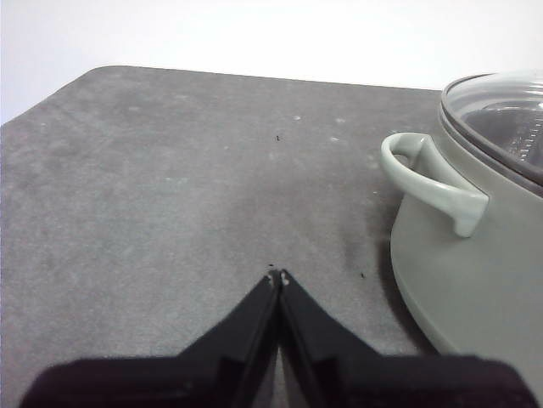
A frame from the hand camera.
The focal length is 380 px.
The difference in camera distance, the spot at pixel (371, 150) minus the spot at pixel (361, 201), is 9.9 cm.
In this image, the depth of the spot at pixel (314, 229) is roughly 34.7 cm.
Relative to the camera, the spot at pixel (429, 349) sits at a depth of 24.9 cm.
The z-distance from the camera to the spot at pixel (348, 126) is 55.1 cm.
Of the spot at pixel (446, 133) and the spot at pixel (366, 82), the more remote from the camera is the spot at pixel (366, 82).
The Euclidean distance from the spot at pixel (429, 349) to the spot at pixel (371, 150) measures 29.1 cm.
Measured point to point, the spot at pixel (446, 133) and the spot at pixel (366, 82) are 58.4 cm apart.
